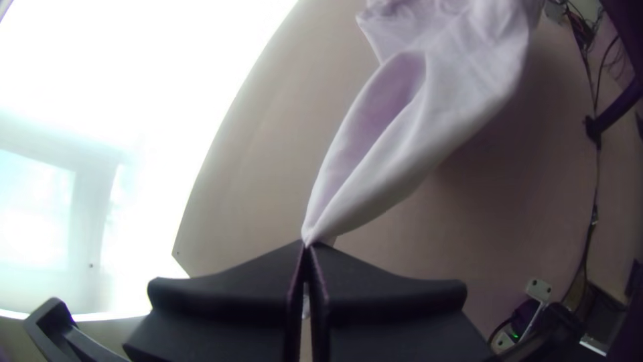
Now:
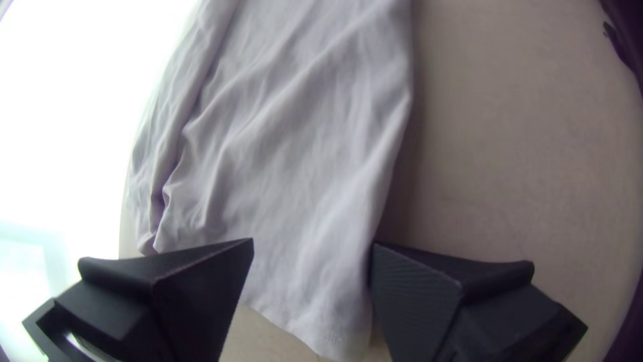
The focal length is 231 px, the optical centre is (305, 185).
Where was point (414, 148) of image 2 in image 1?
[491, 147]
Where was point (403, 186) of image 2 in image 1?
[487, 159]
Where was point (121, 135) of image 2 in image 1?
[212, 75]
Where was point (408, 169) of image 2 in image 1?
[489, 154]
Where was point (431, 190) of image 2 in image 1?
[495, 163]
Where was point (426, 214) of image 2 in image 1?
[493, 171]
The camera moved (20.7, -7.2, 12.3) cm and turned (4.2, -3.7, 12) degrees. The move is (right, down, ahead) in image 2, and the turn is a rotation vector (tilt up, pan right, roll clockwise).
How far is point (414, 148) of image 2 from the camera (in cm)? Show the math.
In image 1: (491, 147)
Lens distortion: too large to triangulate
Depth ≈ 11.1 cm
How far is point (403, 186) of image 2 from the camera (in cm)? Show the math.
In image 1: (487, 159)
Lens distortion: too large to triangulate
Depth ≈ 11.1 cm
